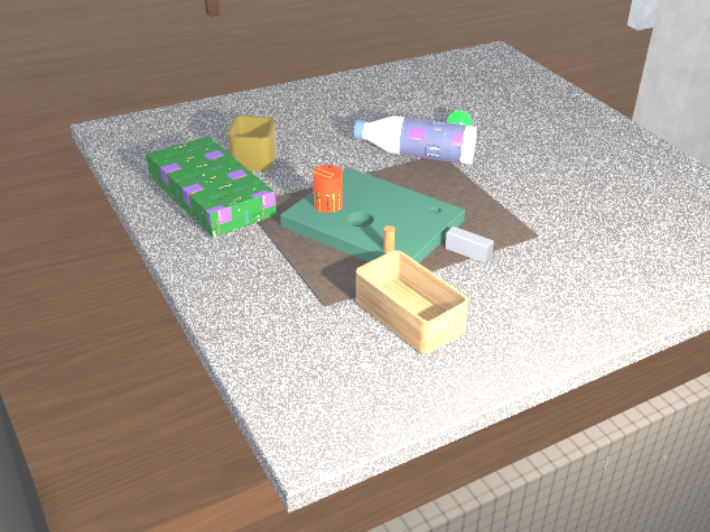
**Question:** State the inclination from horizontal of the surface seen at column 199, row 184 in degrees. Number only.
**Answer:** 0

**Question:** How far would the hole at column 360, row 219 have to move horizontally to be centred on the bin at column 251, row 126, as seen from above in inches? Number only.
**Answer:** 9.7

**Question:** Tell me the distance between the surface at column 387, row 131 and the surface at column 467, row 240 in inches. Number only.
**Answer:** 10.8

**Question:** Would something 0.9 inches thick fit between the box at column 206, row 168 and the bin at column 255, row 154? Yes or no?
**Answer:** No.

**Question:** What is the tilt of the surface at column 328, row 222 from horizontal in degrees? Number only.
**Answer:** 0

